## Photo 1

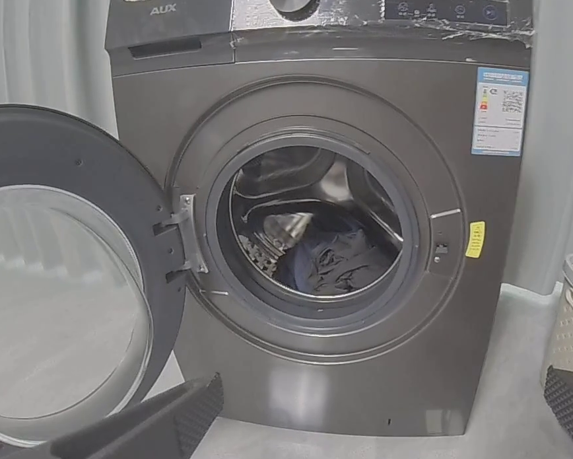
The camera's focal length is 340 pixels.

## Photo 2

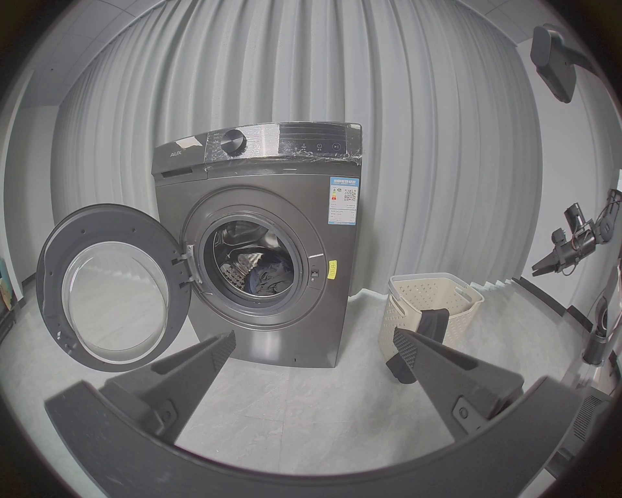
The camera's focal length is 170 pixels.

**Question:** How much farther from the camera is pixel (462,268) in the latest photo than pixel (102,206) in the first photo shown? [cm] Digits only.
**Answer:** 57.6

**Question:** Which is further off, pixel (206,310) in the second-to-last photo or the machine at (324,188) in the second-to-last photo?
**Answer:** machine at (324,188) in the second-to-last photo

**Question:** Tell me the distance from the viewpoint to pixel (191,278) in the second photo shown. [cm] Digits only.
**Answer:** 45.9

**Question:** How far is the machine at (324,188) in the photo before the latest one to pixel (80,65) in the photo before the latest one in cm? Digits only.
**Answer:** 95.5

